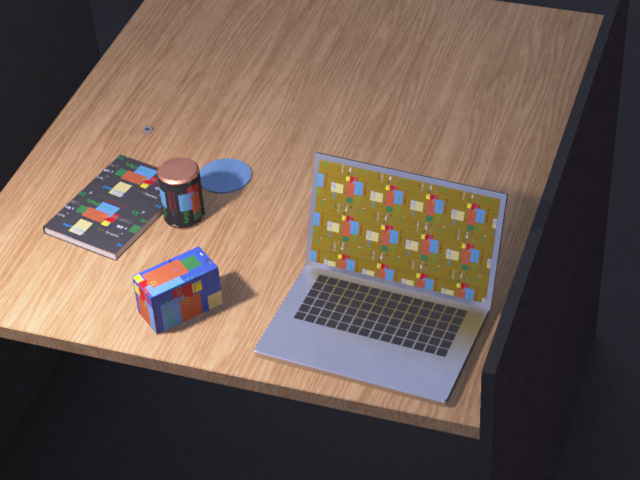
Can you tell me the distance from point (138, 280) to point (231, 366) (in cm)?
21.0

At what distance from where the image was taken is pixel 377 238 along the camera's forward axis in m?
2.545

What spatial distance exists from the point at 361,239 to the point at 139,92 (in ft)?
2.321

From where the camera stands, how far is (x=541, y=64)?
3044 mm

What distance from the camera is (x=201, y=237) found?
2699mm

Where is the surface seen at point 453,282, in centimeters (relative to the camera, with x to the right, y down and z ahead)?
(22.0, 7.0, 251.8)

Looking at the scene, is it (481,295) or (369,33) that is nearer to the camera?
(481,295)

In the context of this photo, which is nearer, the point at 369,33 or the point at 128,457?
the point at 369,33

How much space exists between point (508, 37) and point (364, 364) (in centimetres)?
97.4

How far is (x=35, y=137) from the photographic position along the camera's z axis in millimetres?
3452

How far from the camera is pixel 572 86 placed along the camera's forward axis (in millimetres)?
2983

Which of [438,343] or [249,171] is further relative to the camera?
[249,171]

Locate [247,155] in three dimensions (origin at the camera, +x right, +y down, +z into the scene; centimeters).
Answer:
(-13.6, -15.9, 286.9)

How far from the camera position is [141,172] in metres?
2.819

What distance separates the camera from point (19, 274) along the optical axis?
264.9 centimetres

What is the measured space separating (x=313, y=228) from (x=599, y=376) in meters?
1.308

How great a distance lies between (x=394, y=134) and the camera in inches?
114.00
